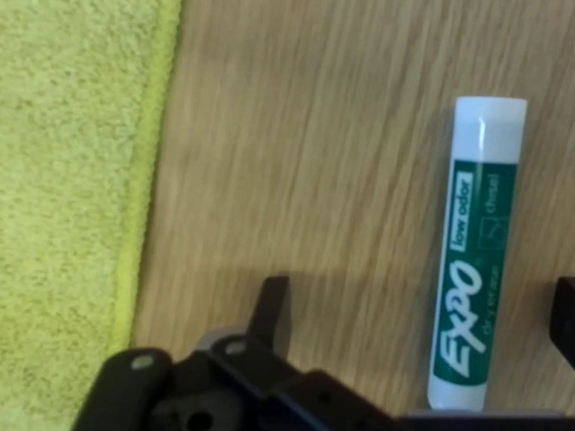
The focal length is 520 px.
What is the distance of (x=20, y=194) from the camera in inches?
6.07

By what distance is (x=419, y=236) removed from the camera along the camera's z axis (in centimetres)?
15.6

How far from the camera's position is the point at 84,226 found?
15.6 centimetres

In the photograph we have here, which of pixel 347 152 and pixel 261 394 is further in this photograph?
pixel 347 152

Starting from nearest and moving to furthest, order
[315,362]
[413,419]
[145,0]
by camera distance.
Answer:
[413,419] → [145,0] → [315,362]

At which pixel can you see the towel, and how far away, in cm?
[11, 179], 15.3 cm

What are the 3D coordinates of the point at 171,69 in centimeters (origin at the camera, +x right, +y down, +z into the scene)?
(-3.2, -4.1, 14.9)

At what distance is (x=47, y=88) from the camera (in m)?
0.150

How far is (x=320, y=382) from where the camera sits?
9.5 centimetres

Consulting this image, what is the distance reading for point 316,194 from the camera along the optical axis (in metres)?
0.155

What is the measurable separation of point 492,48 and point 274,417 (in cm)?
11.5

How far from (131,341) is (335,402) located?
0.095 metres

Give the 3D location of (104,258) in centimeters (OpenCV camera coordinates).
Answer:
(-5.3, 1.3, 15.5)

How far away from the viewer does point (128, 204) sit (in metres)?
0.152

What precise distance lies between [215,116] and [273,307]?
5.7 centimetres

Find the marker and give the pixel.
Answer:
(479,249)

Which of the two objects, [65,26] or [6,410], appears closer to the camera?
[65,26]

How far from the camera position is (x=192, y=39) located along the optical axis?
0.147m
